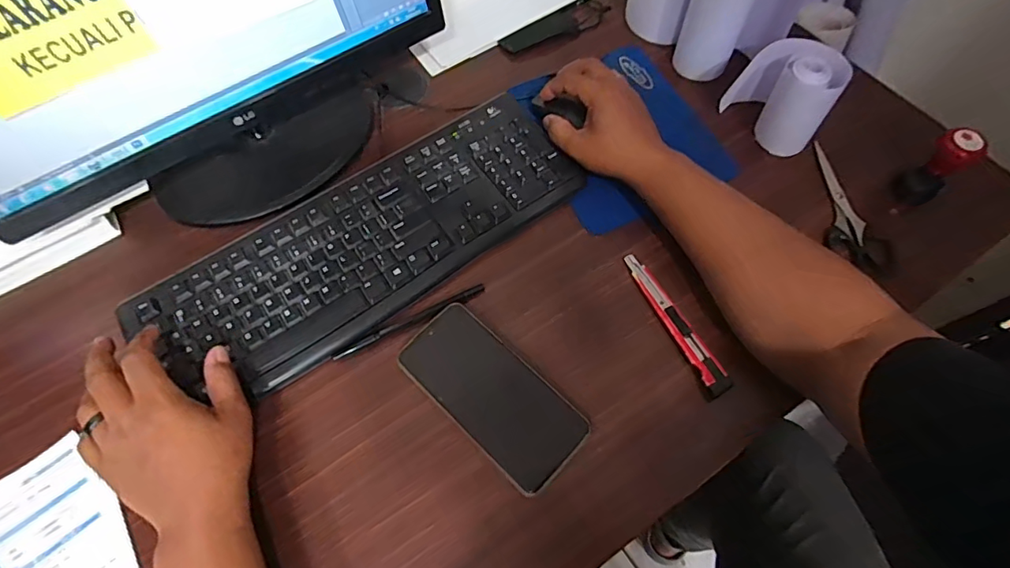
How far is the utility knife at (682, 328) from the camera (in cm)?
44.5
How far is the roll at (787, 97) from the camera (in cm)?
50.5
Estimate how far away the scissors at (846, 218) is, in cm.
49.1
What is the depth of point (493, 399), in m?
0.41
